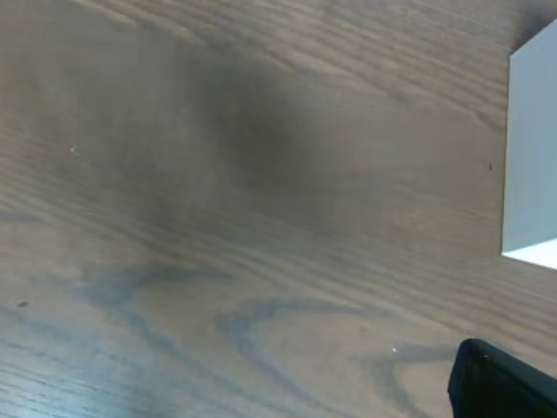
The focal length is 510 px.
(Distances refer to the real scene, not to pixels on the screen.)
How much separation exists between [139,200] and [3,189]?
9.9cm

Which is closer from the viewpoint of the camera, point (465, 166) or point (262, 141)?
point (262, 141)

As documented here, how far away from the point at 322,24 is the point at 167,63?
143 millimetres

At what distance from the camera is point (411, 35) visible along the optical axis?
0.469m

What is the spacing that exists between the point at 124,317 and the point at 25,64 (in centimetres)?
21.2

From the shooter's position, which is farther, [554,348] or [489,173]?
[489,173]

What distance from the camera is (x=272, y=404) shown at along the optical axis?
35.6 centimetres

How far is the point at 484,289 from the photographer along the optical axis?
42.0 cm

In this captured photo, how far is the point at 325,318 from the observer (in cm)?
38.1

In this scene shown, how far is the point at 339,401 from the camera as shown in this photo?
0.369 metres

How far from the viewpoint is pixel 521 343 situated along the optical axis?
416 millimetres

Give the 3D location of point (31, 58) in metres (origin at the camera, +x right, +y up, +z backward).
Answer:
(-0.195, 0.119, -0.372)

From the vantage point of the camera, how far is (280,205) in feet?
1.295

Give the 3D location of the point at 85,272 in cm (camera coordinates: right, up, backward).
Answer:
(-13.7, -4.5, -34.3)

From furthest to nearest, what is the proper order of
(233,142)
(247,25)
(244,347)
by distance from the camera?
(247,25), (233,142), (244,347)

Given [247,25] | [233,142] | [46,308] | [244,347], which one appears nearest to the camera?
[46,308]

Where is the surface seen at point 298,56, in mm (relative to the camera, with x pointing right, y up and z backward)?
(15, 130, -434)

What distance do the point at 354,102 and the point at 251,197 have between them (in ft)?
0.410

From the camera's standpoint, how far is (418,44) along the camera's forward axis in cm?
46.8

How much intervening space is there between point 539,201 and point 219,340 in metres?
0.260

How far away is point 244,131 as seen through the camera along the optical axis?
403 mm

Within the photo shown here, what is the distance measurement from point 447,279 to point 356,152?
0.120 m

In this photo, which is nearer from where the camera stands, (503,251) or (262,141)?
(262,141)
